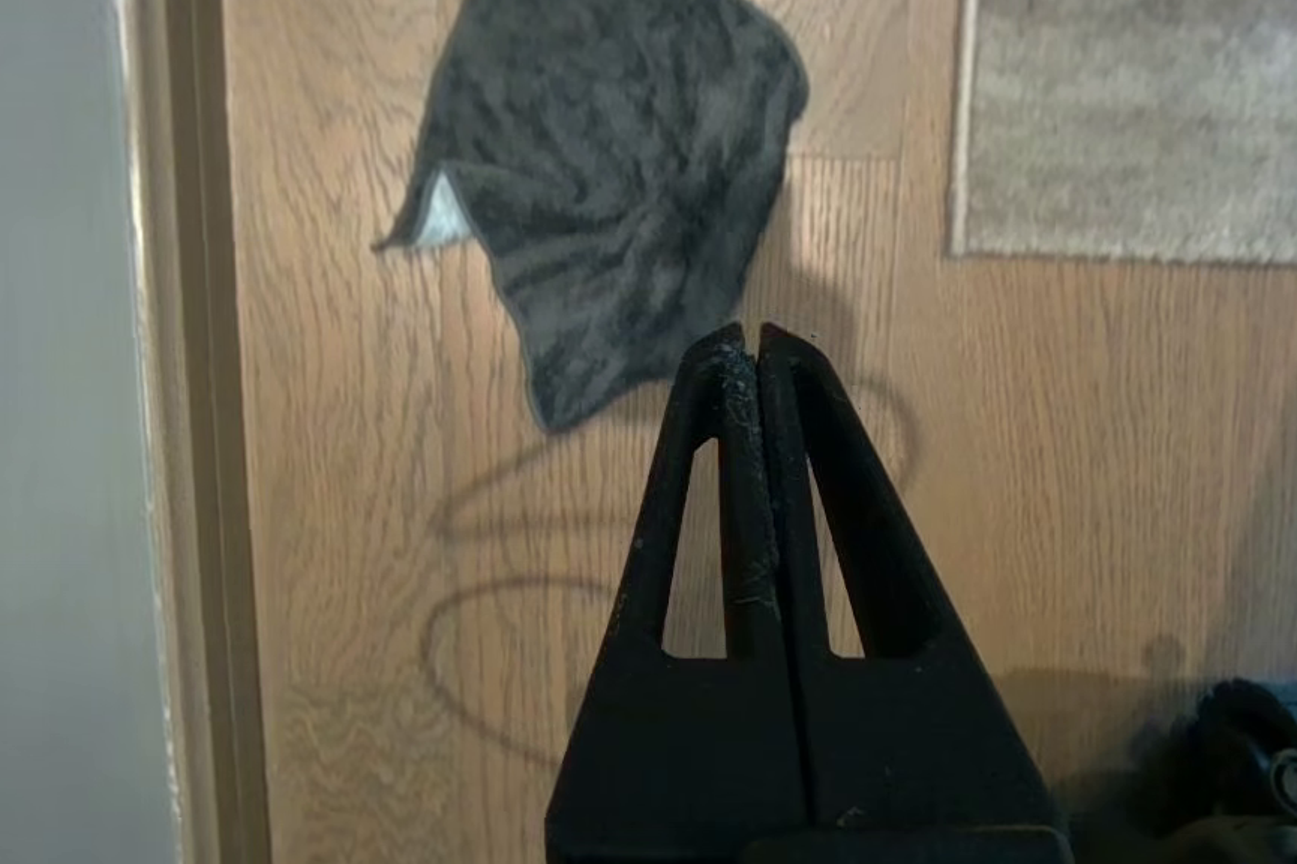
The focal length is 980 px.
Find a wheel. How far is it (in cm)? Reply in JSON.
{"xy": [1263, 717], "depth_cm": 52.1}
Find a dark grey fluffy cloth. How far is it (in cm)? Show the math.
Pixel: (617, 95)
Opposite edges: (426, 106), (763, 228)
Size in the image = √((763 - 426)² + (228 - 106)²) = 358 px
Real size ≈ 19.7 cm
Distance from the camera = focal length × real size / size in the image = 980 × 19.7 / 358 = 53.9 cm
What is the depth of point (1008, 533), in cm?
58.0
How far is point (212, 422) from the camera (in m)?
0.534
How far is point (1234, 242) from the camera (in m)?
0.539
